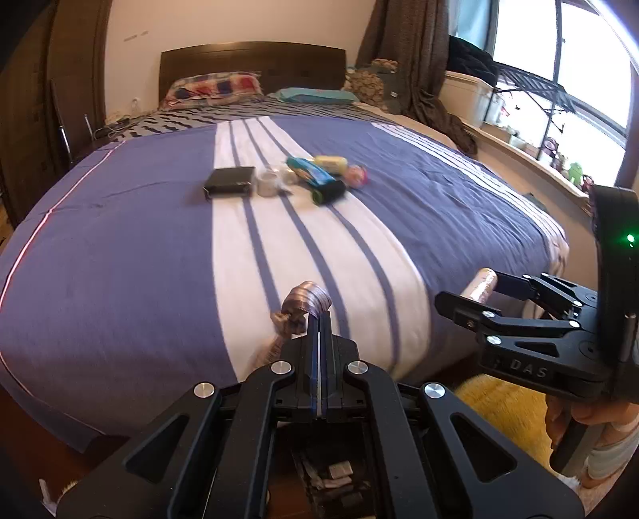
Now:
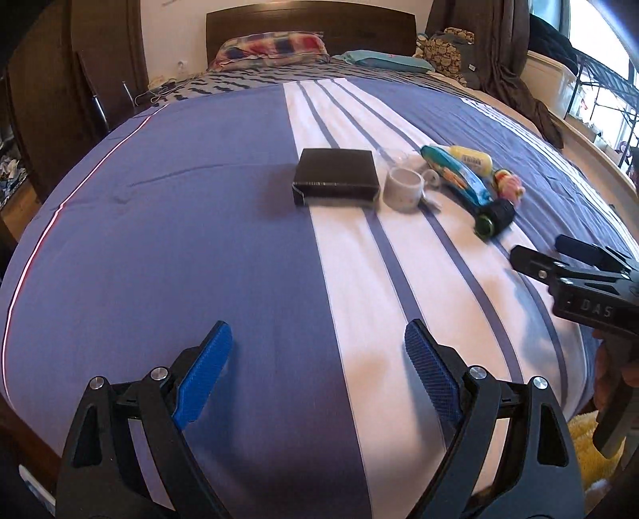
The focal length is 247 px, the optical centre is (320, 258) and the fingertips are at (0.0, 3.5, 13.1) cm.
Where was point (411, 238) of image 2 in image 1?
[267, 209]
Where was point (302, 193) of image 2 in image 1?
[208, 191]
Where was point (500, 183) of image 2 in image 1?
[347, 174]
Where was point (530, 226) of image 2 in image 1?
[371, 198]
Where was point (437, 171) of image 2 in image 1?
[295, 172]
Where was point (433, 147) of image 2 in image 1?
[296, 158]
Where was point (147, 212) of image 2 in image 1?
[119, 210]
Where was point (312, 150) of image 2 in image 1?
[219, 169]
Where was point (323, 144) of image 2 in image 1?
[230, 166]
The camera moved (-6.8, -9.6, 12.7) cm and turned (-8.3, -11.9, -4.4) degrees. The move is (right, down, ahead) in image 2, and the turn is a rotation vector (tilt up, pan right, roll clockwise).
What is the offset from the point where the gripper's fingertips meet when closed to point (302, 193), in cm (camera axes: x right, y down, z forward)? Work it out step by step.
Match in image 1: (208, 191)
Lens distortion: too large to triangulate
Estimated depth ≈ 19.5 cm
Right of the camera ≈ -1.5 cm
Down from the camera ≈ -5.3 cm
From the fingertips = (right, down, depth) − fingertips = (-1.5, -5.3, 19.5) − (0.0, 3.5, 13.1) = (-1.5, -8.8, 6.4) cm
Is that point where the fingertips would close? no
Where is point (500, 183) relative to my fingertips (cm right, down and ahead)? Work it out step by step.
Match in image 1: (347, 174)
Lens distortion: too large to triangulate
Estimated depth ≈ 21.0 cm
Right of the camera ≈ 19.8 cm
Down from the camera ≈ -8.2 cm
From the fingertips = (right, down, depth) − fingertips = (19.8, -8.2, 21.0) − (0.0, 3.5, 13.1) = (19.8, -11.7, 7.9) cm
Is that point where the fingertips would close? no
